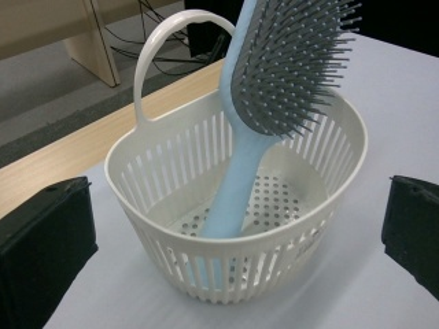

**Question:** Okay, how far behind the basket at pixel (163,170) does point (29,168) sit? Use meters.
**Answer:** 0.120 metres

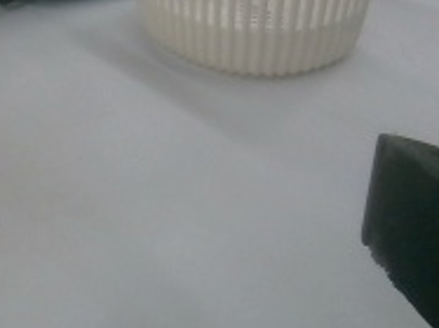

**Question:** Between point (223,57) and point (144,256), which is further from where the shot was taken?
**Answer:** point (223,57)

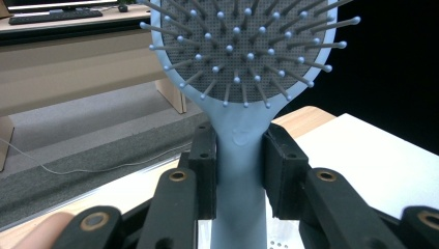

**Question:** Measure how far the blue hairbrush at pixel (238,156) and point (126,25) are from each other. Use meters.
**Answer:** 0.982 metres

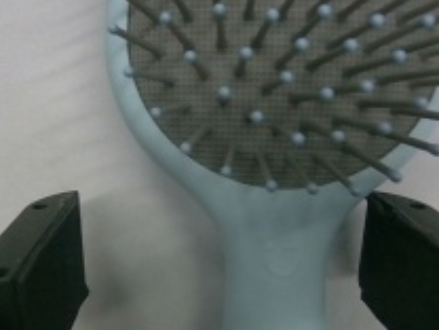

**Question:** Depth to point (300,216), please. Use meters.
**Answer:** 0.083 metres

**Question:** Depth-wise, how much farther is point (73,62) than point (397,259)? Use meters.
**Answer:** 0.030 metres

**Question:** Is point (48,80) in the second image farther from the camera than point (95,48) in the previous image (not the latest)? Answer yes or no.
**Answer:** no

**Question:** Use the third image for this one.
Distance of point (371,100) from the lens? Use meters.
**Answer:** 0.863 metres

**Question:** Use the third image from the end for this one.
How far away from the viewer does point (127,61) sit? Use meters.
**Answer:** 0.306 metres

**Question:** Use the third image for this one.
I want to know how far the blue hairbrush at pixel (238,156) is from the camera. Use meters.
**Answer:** 0.091 metres

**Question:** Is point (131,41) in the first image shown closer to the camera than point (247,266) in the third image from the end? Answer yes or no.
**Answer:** no

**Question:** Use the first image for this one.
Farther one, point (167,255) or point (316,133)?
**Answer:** point (316,133)

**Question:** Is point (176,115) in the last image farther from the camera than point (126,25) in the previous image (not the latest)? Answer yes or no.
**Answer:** no

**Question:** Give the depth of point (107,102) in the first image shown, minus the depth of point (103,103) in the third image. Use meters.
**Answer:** -0.413 metres

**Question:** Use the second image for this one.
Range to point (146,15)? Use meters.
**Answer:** 0.309 metres

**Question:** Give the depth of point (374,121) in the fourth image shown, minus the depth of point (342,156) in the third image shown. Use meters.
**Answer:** -0.338 metres

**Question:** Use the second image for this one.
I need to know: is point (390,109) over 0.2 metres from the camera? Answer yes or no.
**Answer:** yes

